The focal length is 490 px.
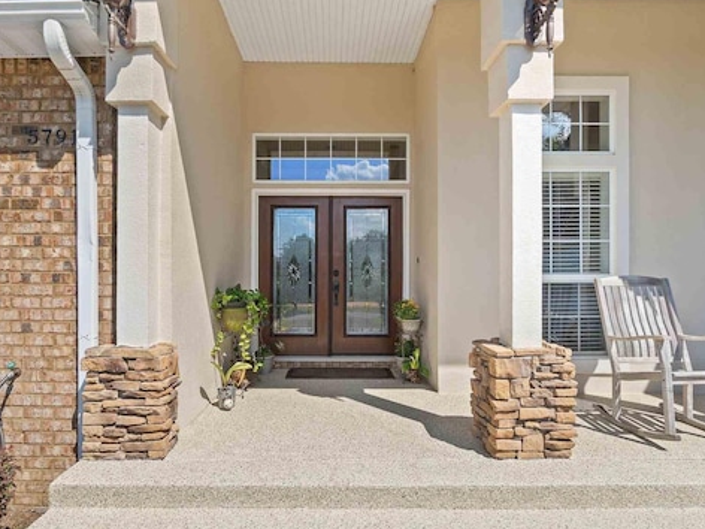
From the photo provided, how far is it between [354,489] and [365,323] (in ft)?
11.6

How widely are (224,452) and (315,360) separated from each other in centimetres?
284

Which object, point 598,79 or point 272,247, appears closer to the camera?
point 598,79

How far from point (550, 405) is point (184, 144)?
308cm

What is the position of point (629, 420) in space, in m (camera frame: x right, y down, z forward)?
(2.06, 1.17, 3.75)

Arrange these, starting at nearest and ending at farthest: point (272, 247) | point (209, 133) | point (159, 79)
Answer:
point (159, 79), point (209, 133), point (272, 247)

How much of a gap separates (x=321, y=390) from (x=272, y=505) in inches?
81.7

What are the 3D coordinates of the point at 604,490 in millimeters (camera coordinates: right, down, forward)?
(1348, 1218, 2677)

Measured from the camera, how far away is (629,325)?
13.2 feet

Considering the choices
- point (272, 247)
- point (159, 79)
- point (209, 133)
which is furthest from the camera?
point (272, 247)

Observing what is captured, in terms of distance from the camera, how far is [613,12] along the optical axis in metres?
4.80

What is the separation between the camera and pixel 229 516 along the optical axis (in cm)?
253

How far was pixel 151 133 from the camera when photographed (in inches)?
122

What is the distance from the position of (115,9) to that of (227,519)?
289 centimetres

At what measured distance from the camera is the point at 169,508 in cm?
258

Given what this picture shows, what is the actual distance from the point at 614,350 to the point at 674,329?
63 centimetres

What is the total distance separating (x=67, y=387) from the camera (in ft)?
11.0

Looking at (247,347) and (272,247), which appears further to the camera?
(272,247)

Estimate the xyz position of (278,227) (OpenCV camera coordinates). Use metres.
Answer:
(-0.92, -0.45, 6.09)

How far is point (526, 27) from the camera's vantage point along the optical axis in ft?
10.3

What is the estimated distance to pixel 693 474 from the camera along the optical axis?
2.80m

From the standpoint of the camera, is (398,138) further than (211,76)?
Yes

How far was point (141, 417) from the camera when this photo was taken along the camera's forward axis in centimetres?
285
